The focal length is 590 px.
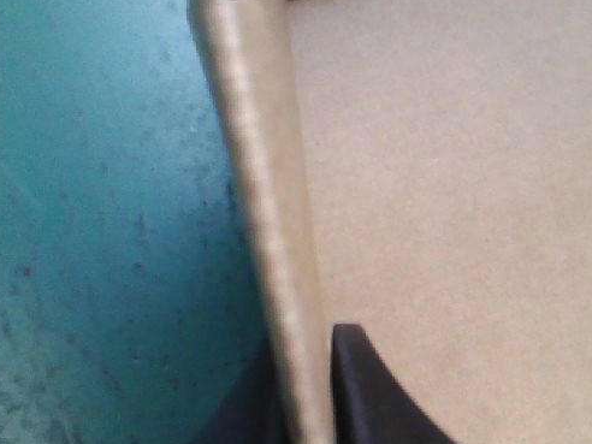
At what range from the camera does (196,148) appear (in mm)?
199

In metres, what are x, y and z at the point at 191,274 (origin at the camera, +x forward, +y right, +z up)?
(0.199, -0.035, -0.018)

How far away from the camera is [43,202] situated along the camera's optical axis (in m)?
0.19

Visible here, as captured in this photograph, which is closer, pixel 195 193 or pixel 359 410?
pixel 359 410

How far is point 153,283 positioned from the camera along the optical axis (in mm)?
198

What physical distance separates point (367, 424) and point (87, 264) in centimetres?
14.0

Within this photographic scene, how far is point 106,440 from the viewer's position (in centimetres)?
19.8

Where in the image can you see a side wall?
(267, 196)

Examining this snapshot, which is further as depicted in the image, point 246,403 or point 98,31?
point 98,31

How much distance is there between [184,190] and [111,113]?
0.112 ft

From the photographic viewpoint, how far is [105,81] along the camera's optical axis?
0.641ft

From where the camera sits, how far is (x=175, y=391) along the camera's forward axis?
0.20 m

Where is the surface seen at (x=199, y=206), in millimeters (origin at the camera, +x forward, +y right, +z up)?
(199, -32, 5)

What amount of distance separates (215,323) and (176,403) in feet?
0.10

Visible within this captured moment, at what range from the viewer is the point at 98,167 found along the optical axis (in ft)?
0.64

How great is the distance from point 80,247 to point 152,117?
1.91 inches

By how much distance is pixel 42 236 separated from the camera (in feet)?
0.64
